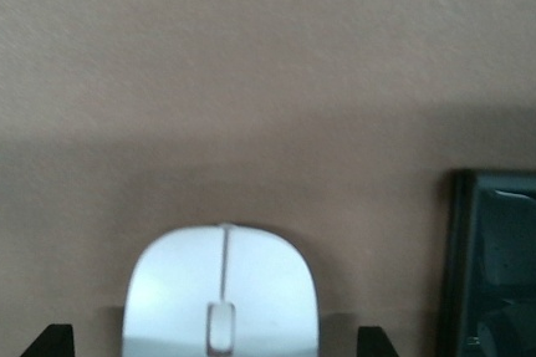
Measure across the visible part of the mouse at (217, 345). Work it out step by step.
True size: about 5.4 cm
Edge pixels: (122, 345), (317, 345)
Apparent size = 317 - 122 = 195 px
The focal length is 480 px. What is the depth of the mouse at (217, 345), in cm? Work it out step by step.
Depth = focal length * true size / apparent size = 480 * 5.4 / 195 = 13.3 cm
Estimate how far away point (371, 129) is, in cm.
14.4
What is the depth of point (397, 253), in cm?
14.9
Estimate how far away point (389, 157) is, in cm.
14.5
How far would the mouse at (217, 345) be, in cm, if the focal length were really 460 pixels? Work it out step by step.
Depth = focal length * true size / apparent size = 460 * 5.4 / 195 = 12.7 cm
